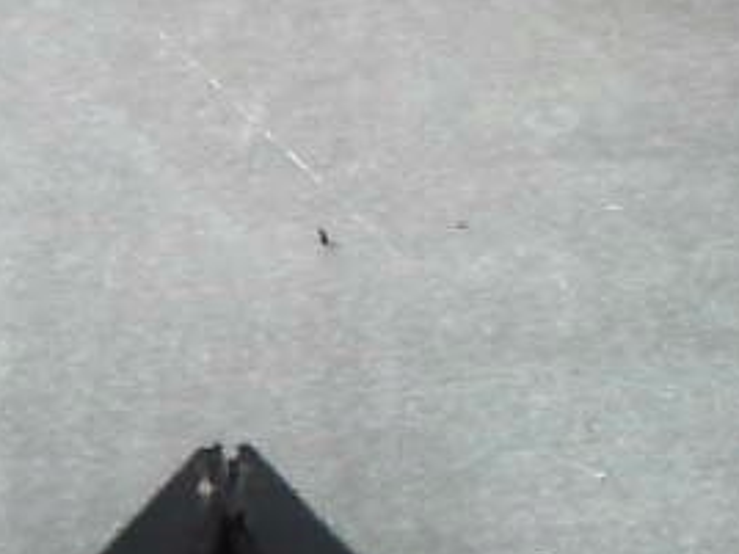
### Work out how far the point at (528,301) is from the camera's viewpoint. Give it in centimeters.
approximately 24.5 cm

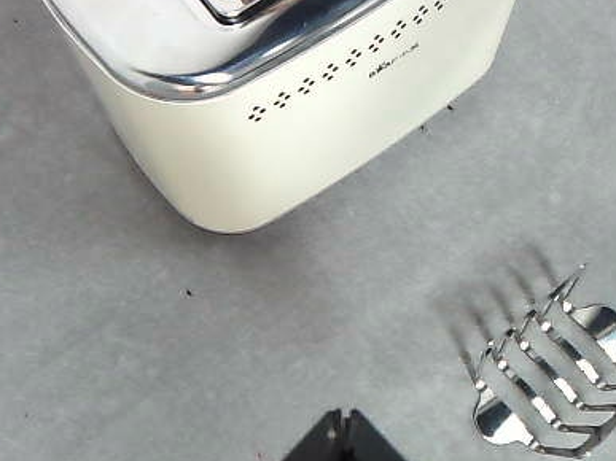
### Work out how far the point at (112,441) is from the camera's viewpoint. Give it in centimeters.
approximately 42.5 cm

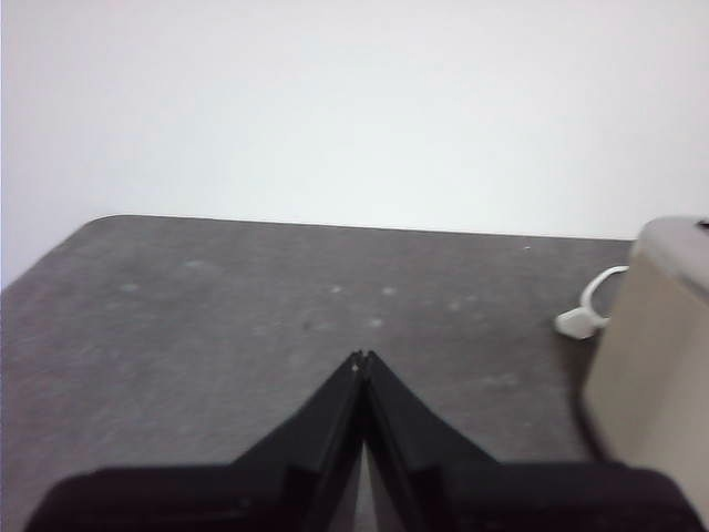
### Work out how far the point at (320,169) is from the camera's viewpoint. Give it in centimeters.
approximately 74.7 cm

